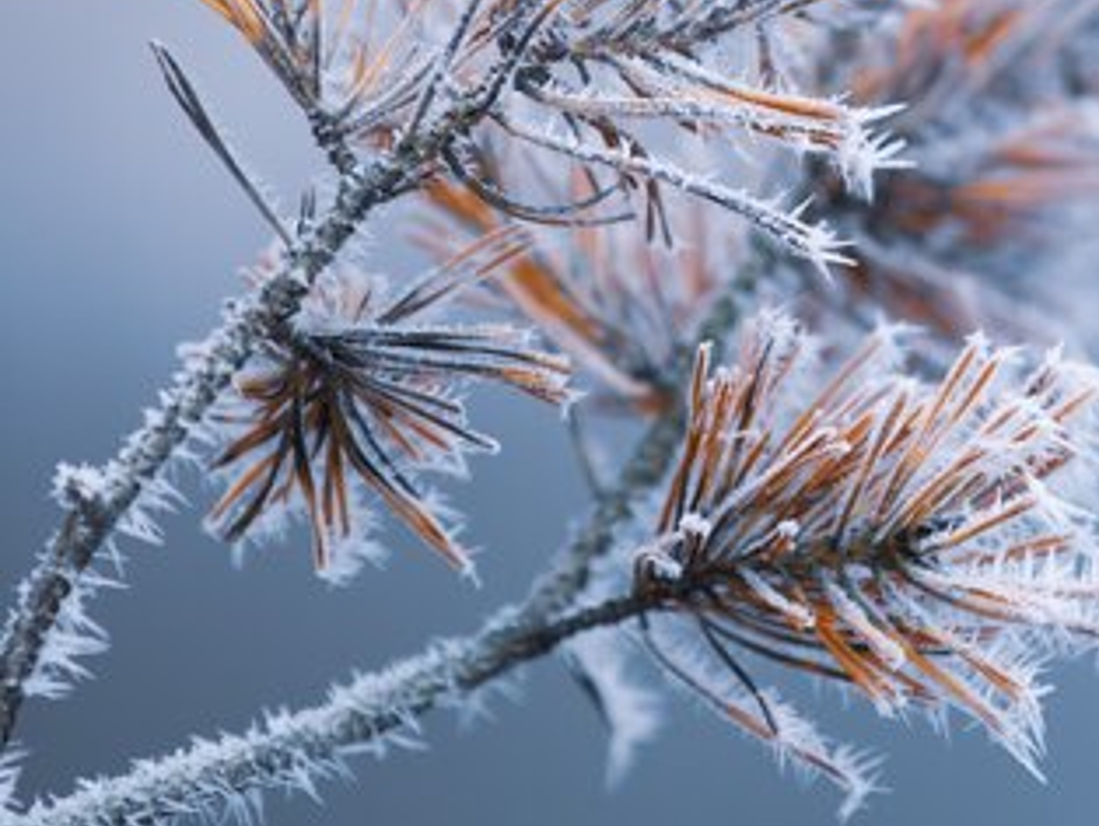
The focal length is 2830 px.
What's the z-distance of the frost-covered stem at pixel [645, 449] from the camera?

Measured from the camera, the frost-covered stem at pixel [645, 449] is 33.9 centimetres away.

Which of these two is further from the camera: the point at [953, 124], the point at [656, 614]?

Of the two, the point at [953, 124] and the point at [656, 614], the farther is the point at [953, 124].

How far into the scene is the point at [425, 106], counting from the camera?

The distance between the lens and the point at [425, 106] is 27.8 centimetres.

From the camera, how far is the point at [827, 600]?

The estimated depth of the point at [827, 600] from the camera is 29.9 centimetres.

